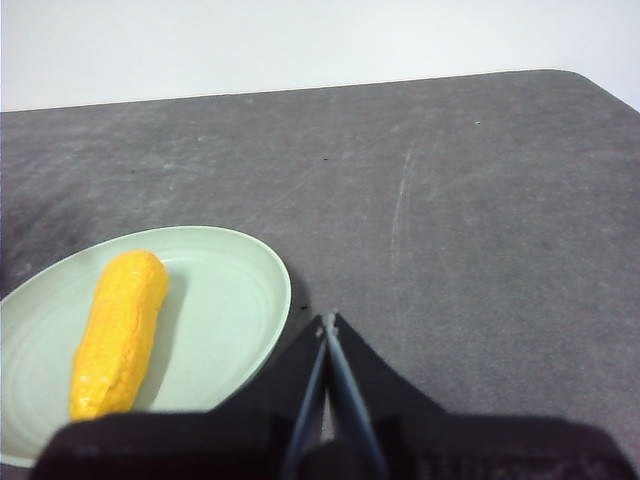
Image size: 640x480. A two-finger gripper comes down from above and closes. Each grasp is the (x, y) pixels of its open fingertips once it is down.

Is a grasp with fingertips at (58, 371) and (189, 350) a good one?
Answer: Yes

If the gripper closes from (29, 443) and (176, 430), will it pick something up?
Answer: No

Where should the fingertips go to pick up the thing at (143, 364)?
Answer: [[62, 364], [195, 321]]

